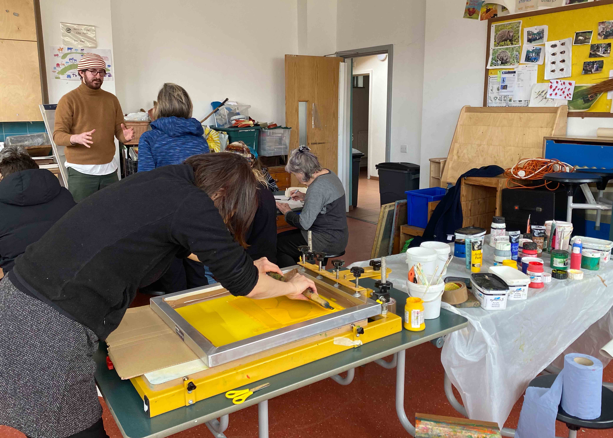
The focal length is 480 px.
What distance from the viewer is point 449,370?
1764 mm

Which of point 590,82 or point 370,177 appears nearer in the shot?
point 590,82

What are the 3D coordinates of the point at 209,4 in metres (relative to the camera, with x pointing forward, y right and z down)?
(5.86, -1.18, -2.59)

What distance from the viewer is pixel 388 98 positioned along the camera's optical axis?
20.3 ft

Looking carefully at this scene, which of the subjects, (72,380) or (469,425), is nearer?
(72,380)

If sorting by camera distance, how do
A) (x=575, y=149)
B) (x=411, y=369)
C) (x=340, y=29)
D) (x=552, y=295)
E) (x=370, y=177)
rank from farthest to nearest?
(x=370, y=177), (x=340, y=29), (x=575, y=149), (x=411, y=369), (x=552, y=295)

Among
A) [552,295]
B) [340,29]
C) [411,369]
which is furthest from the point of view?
[340,29]

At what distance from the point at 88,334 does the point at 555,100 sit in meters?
4.24

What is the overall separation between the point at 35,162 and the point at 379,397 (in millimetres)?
2716

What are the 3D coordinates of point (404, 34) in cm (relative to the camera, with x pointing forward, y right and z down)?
(581, 118, -222)

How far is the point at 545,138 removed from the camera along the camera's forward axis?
404cm

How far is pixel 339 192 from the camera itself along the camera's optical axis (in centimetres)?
315

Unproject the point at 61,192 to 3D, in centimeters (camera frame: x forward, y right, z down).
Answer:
(249, -126, -13)

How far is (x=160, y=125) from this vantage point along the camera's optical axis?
2834 mm

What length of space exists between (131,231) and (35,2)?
4.16 m

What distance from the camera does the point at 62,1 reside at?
14.6ft

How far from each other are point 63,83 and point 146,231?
4.15 meters

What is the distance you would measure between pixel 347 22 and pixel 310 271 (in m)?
5.46

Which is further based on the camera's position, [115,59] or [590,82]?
[115,59]

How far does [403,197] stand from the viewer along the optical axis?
541cm

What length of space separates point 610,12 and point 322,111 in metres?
3.50

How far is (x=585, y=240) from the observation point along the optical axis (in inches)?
90.6

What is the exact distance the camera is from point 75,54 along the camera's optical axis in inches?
181
